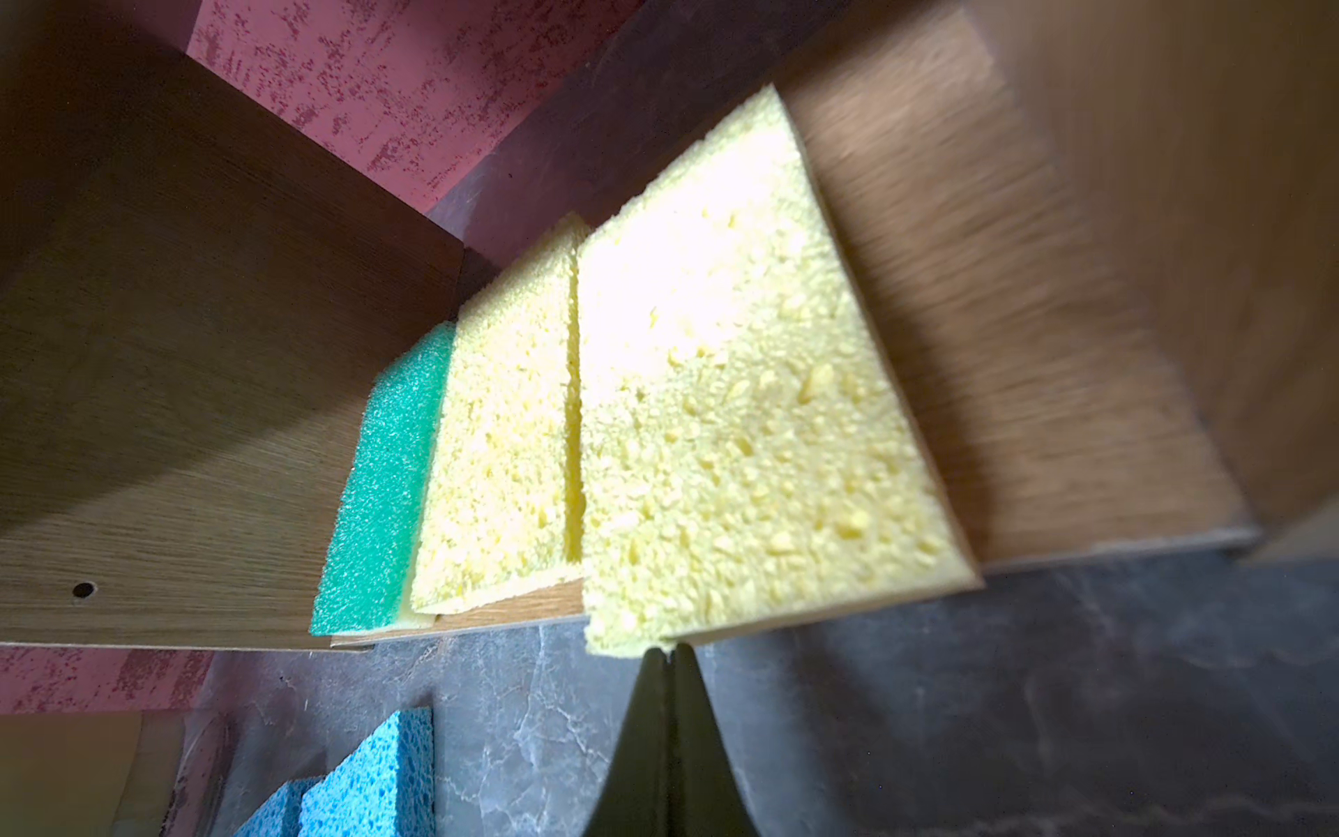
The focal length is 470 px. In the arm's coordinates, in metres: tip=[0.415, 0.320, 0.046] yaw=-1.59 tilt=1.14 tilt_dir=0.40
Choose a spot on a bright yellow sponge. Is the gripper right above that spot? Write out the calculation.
Bright yellow sponge: at (764, 510)
Where the gripper would land: (739, 678)
Offset right in the picture: about 0.031 m
Offset up in the picture: about 0.025 m
Picture right, in the arm's axes = (cos(yaw), sin(yaw)) = (cos(-1.59), sin(-1.59)) = (-0.019, -1.000)
Picture up, in the arm's axes = (-sin(yaw), cos(yaw)) = (1.000, -0.019)
Move = offset right * picture right + offset up * picture up = 0.031 * (-0.019, -1.000) + 0.025 * (1.000, -0.019) = (0.024, -0.031) m
Goal = tip + move = (0.415, 0.320) + (0.024, -0.031) = (0.439, 0.289) m
Distance to move = sqrt(0.024^2 + (-0.031)^2) = 0.039 m
Lined up (within 0.02 m)? 0.039 >= 0.02, so no
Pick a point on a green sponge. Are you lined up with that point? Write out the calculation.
Green sponge: at (369, 559)
Where the gripper would land: (739, 678)
Offset right in the picture: about -0.131 m
Offset up in the picture: about 0.038 m
Picture right, in the arm's axes = (cos(yaw), sin(yaw)) = (cos(-1.59), sin(-1.59)) = (-0.019, -1.000)
Picture up, in the arm's axes = (-sin(yaw), cos(yaw)) = (1.000, -0.019)
Move = offset right * picture right + offset up * picture up = -0.131 * (-0.019, -1.000) + 0.038 * (1.000, -0.019) = (0.040, 0.130) m
Goal = tip + move = (0.415, 0.320) + (0.040, 0.130) = (0.455, 0.450) m
Distance to move = sqrt(0.040^2 + 0.130^2) = 0.136 m
Lined up (within 0.02 m)? 0.136 >= 0.02, so no
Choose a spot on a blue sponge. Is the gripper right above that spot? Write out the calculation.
Blue sponge: at (374, 797)
Where the gripper would land: (739, 678)
Offset right in the picture: about -0.148 m
Offset up in the picture: about -0.034 m
Picture right, in the arm's axes = (cos(yaw), sin(yaw)) = (cos(-1.59), sin(-1.59)) = (-0.019, -1.000)
Picture up, in the arm's axes = (-sin(yaw), cos(yaw)) = (1.000, -0.019)
Move = offset right * picture right + offset up * picture up = -0.148 * (-0.019, -1.000) + (-0.034) * (1.000, -0.019) = (-0.031, 0.149) m
Goal = tip + move = (0.415, 0.320) + (-0.031, 0.149) = (0.384, 0.469) m
Distance to move = sqrt((-0.031)^2 + 0.149^2) = 0.152 m
Lined up (within 0.02 m)? 0.152 >= 0.02, so no
